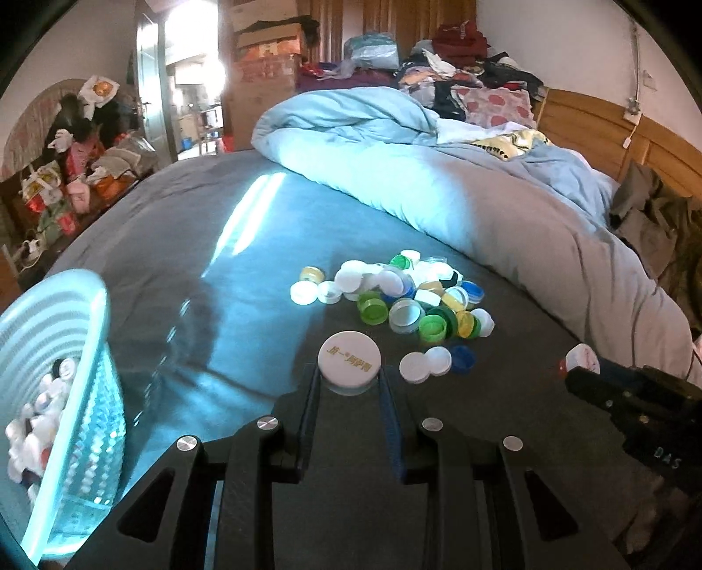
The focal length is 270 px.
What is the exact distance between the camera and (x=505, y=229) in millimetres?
347

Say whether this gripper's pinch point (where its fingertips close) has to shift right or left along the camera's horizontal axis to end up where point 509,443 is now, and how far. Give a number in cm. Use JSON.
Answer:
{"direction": "right", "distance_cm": 5.0}

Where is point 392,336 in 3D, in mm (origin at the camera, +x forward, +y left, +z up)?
(290, -50, -37)

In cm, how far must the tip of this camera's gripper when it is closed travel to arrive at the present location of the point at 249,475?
8.0

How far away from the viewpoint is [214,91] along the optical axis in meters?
3.221

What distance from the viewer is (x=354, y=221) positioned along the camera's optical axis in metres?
0.490

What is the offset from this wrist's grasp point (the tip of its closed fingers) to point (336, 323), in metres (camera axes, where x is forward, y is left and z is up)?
(0.170, 0.011, 0.012)

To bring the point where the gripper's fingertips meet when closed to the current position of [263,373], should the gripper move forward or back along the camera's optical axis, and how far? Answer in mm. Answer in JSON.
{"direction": "forward", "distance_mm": 114}

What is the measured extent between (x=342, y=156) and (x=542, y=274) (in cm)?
50.1

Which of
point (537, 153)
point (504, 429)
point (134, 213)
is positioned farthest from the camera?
point (537, 153)

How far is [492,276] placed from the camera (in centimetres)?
37.5

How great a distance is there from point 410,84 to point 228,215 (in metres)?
1.437

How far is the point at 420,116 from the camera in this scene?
0.737 metres

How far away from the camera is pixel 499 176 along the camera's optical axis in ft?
1.775

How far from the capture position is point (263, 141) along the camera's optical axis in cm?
75.0

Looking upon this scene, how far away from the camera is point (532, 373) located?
0.814 feet

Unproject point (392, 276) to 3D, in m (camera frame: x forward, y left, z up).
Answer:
(0.317, -0.055, 0.032)

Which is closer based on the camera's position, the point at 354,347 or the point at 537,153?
the point at 354,347

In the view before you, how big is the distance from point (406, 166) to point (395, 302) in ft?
1.125

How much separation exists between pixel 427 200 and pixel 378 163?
15.9 centimetres

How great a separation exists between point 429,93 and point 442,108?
157 mm

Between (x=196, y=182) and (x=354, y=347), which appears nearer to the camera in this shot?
(x=354, y=347)

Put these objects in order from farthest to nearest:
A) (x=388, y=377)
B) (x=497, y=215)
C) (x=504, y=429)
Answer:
(x=497, y=215)
(x=504, y=429)
(x=388, y=377)

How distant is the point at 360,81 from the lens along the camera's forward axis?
1.164 meters

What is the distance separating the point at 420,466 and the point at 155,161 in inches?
88.35

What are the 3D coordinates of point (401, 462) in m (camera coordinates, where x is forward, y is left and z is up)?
(0.068, -0.016, -0.046)

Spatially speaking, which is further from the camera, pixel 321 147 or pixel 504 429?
pixel 321 147
